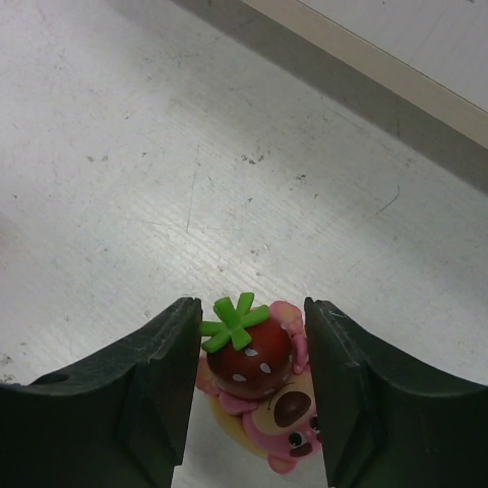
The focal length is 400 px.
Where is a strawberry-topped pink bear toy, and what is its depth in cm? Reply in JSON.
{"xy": [254, 376], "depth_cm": 13.1}
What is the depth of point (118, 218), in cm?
19.3
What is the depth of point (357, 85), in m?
0.22
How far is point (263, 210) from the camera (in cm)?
19.7
